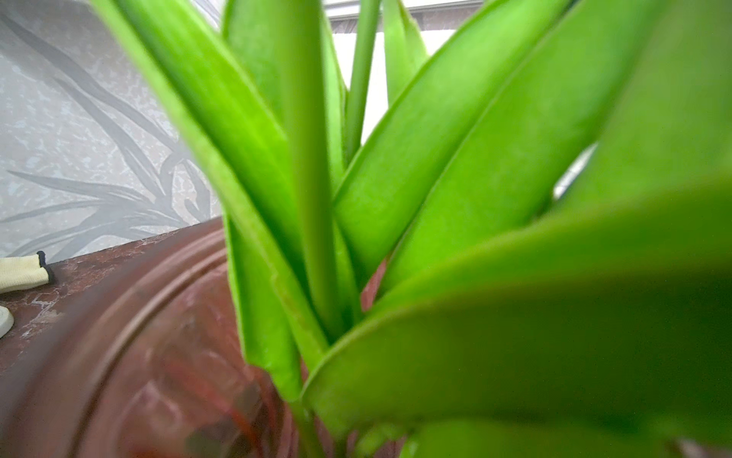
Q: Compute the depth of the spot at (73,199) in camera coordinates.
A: Looks like 43.5 cm.
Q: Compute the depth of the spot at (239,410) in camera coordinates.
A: Looks like 19.7 cm.
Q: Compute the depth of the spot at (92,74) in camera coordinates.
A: Looks like 40.8 cm.
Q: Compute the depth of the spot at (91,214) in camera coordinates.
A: Looks like 45.8 cm.
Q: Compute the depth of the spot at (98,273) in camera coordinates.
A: Looks like 37.1 cm.
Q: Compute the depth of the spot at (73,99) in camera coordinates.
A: Looks like 40.1 cm.
